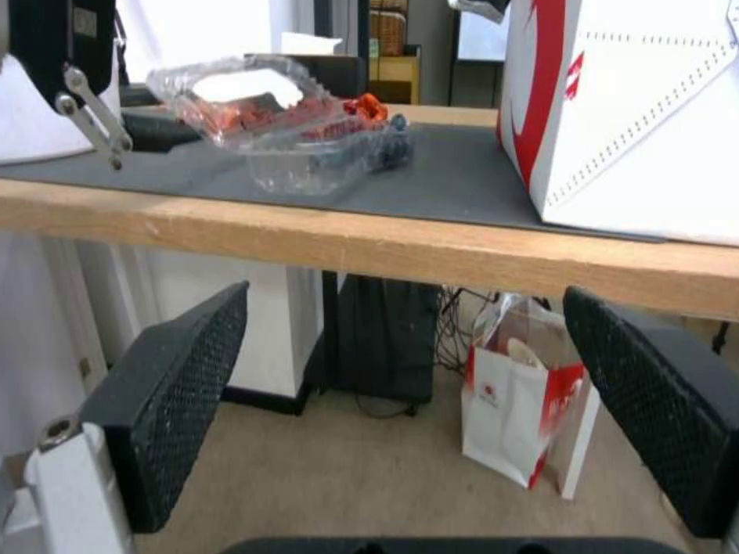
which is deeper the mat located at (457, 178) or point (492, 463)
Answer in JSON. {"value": "point (492, 463)"}
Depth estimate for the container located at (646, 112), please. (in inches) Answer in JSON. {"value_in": 9.7}
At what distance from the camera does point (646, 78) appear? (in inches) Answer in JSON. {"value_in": 9.5}
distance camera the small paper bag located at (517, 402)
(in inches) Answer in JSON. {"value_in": 39.8}
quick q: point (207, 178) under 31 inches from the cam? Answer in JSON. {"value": true}
